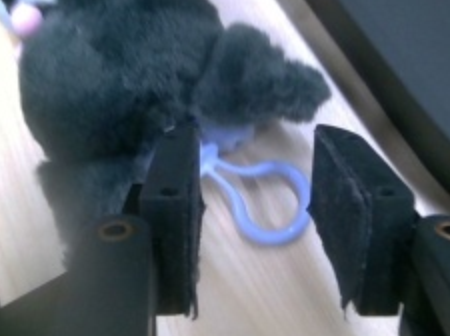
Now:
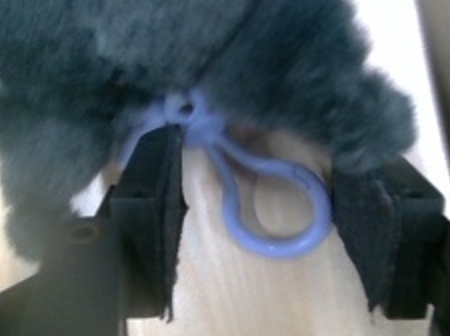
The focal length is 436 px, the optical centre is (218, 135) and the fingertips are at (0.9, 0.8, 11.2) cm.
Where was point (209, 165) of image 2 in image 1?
[210, 187]
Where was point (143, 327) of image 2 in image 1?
[170, 324]
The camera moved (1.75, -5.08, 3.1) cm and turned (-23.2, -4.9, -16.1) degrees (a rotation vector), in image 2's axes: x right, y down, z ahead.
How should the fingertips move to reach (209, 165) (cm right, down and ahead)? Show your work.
In image 1: (210, 187)
Lens distortion: small
Without the rotation = (210, 187) rotated by (23.2, 4.9, 16.1) degrees = (259, 10)
Parallax in y = 10 - 165 = -155 px
Pixels from centre = 10 - 135 = -125 px
Depth = (focal length * move down - pixels from centre * move ahead) / parallax = (436 * (-5.08) - (-125) * 3.1) / (-155) = (-2214.88 - (-387.5)) / (-155) = -1827.38 / (-155) = 11.8 cm
Right of the camera = (x - centre x) * depth / focal length = (209 - 218) * 11.8 / 436 = -0.2 cm
Down from the camera = (y - centre y) * depth / focal length = (165 - 135) * 11.8 / 436 = 0.8 cm
Offset = (right, down, depth) - fingertips = (-0.2, 0.8, 11.8) - (0.9, 0.8, 11.2) = (-1.1, 0.0, 0.6) cm
Between the fingers? yes
